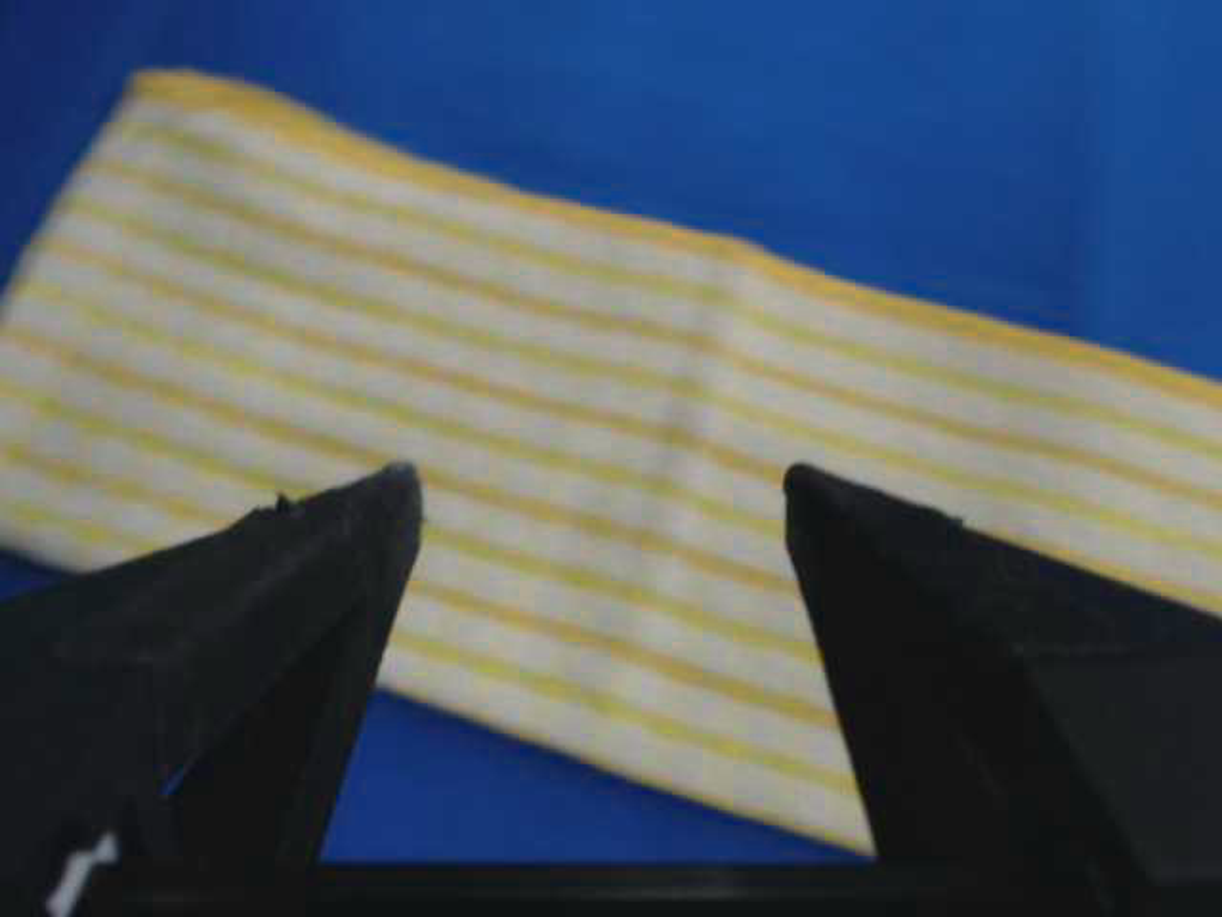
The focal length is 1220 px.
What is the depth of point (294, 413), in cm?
29.1
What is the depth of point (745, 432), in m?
0.294
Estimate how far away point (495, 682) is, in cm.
26.9
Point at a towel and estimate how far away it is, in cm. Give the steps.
Location: (632, 478)
Edges: (525, 738), (680, 230)
Size in pixels = √((680 − 525)² + (738 − 230)²) = 531 px
True size ≈ 13.4 cm
Distance = focal length × true size / size in pixels = 1220 × 13.4 / 531 = 30.8 cm
